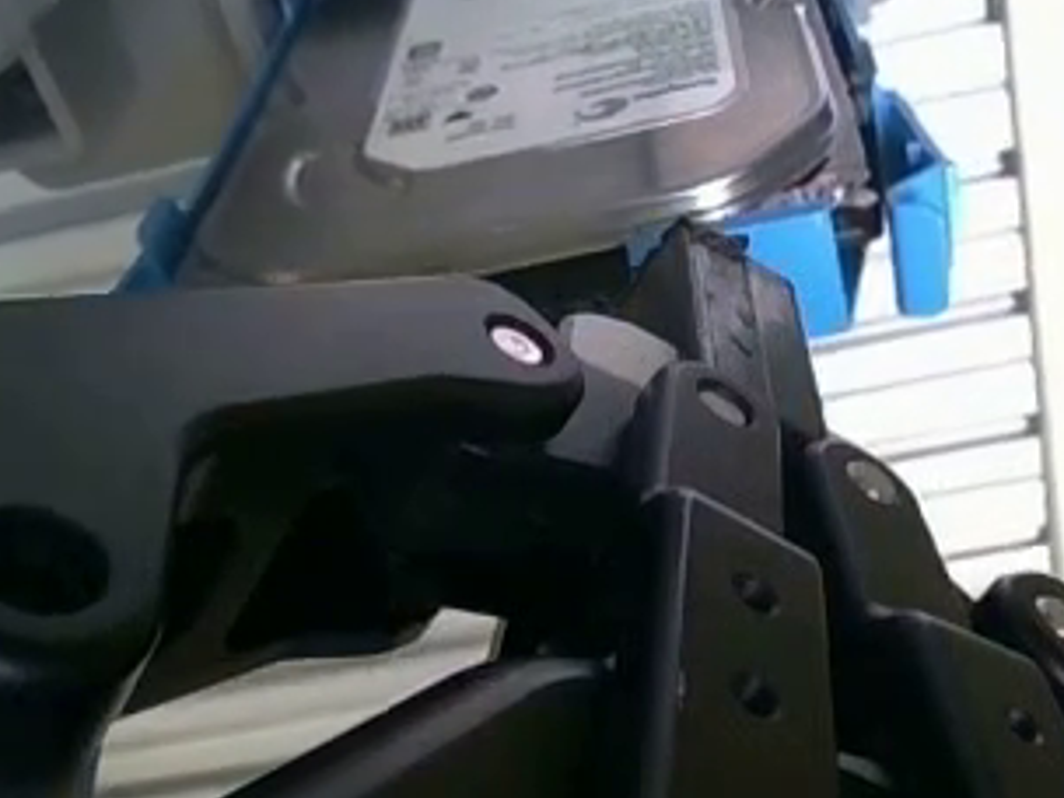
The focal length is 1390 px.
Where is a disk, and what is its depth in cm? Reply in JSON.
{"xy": [565, 64], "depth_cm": 22.3}
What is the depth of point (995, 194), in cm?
35.7
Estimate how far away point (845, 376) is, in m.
0.385
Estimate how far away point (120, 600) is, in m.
0.070
